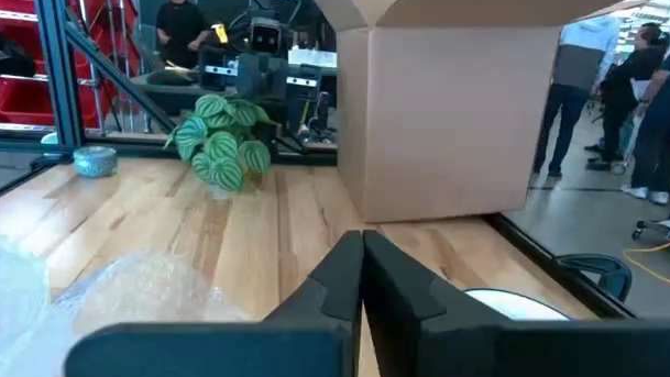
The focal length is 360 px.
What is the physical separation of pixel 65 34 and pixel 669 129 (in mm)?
3707

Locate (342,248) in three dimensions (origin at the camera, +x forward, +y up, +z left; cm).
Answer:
(8.9, -1.5, -0.2)

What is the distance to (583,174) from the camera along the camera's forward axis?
3596mm

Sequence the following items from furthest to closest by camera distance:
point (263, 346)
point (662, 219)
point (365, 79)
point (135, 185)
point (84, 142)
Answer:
point (662, 219), point (84, 142), point (135, 185), point (365, 79), point (263, 346)

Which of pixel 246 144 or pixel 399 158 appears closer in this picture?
pixel 399 158

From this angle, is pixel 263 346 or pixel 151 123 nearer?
pixel 263 346

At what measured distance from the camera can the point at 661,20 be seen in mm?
2763

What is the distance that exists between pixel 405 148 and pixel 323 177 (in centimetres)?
21.6

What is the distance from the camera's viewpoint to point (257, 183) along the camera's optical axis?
597mm

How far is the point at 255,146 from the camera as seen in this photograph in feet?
1.98

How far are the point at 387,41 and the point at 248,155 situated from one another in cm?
30.3

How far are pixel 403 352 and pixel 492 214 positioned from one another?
21.48 inches

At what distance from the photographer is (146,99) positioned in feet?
2.33

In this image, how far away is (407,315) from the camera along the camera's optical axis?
0.211 ft

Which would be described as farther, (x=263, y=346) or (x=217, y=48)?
(x=217, y=48)

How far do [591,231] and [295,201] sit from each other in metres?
2.89

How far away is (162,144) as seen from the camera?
0.72 meters

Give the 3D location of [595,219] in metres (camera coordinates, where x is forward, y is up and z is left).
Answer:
(2.847, -0.245, -2.084)

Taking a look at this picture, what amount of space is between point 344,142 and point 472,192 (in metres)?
0.21

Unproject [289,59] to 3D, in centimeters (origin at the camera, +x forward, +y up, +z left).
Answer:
(56.1, 20.3, 7.1)

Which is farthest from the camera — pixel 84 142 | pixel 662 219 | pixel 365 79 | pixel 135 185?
pixel 662 219

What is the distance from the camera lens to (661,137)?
9.188 ft

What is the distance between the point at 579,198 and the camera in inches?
127.45
